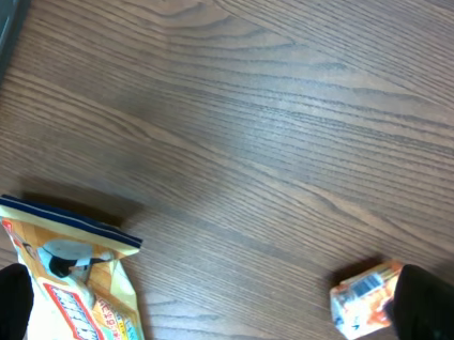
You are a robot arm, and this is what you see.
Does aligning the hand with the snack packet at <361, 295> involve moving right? Yes.
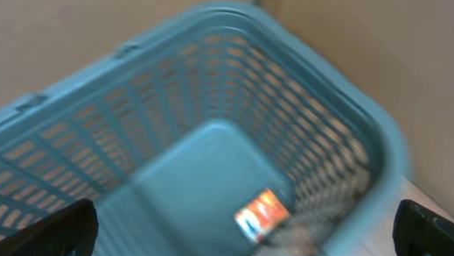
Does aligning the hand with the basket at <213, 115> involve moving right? No.
